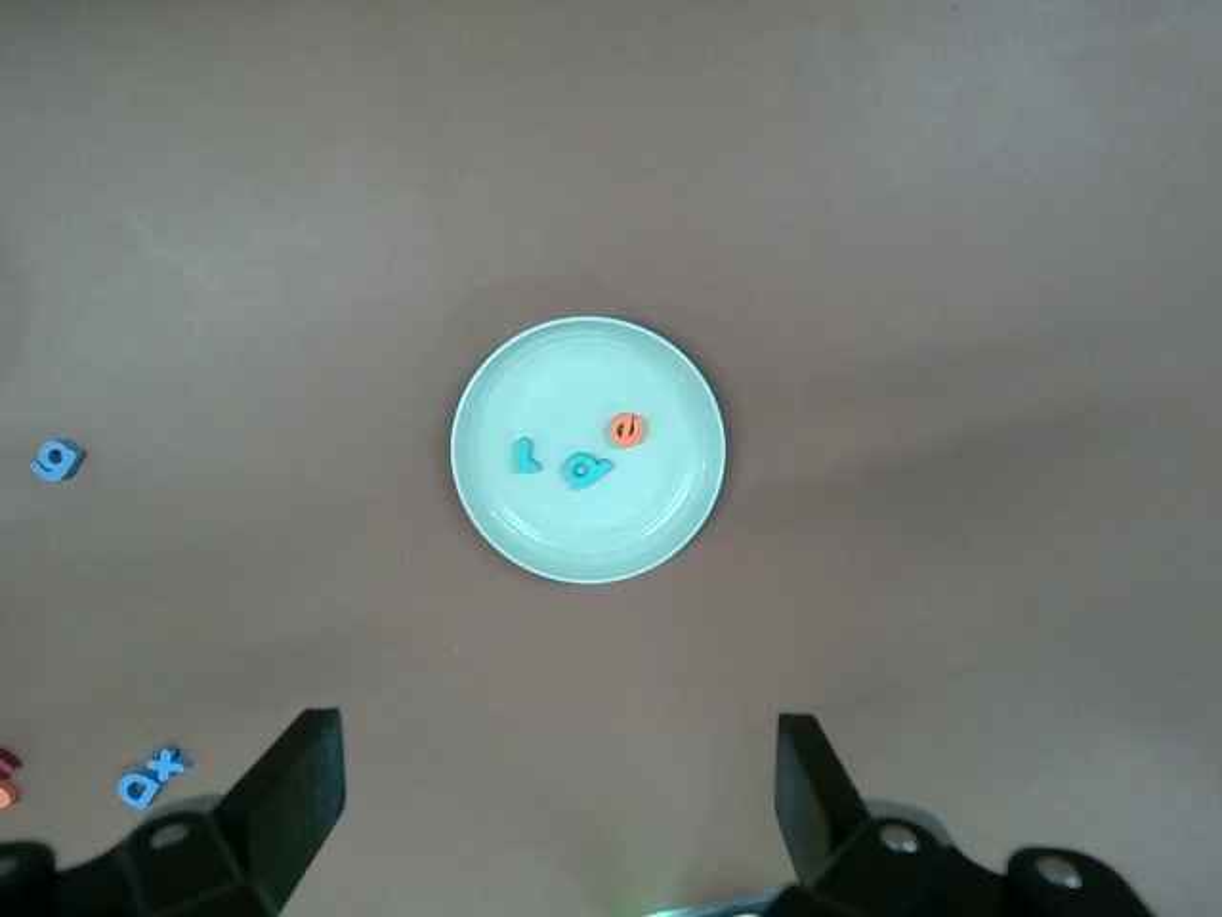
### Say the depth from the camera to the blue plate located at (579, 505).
0.568 m

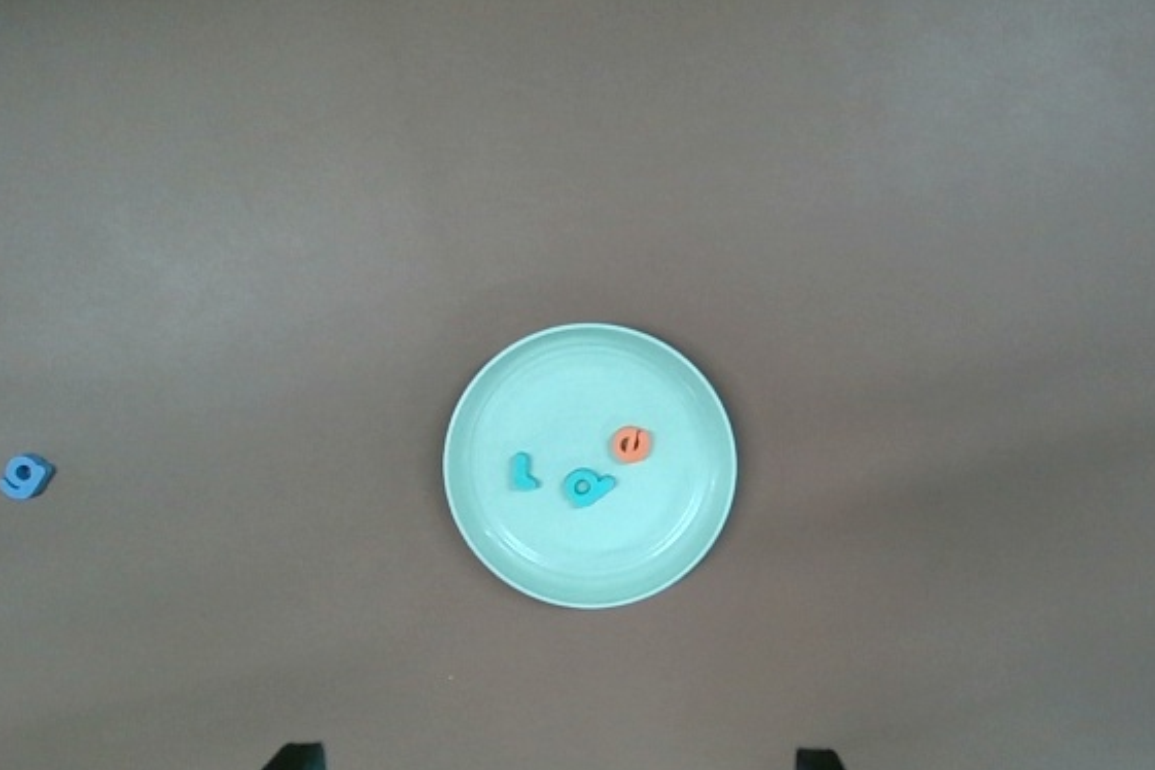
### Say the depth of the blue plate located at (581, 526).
0.574 m

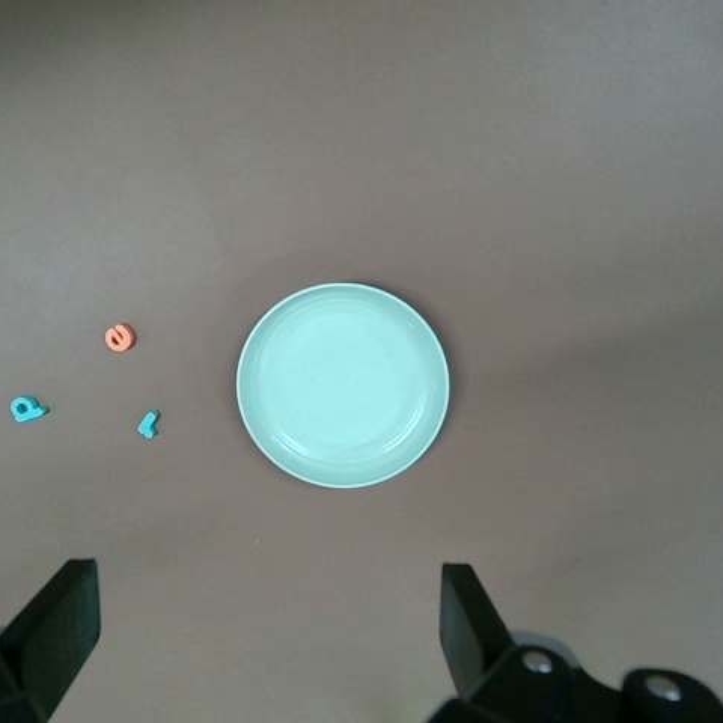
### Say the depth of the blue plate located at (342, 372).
0.565 m

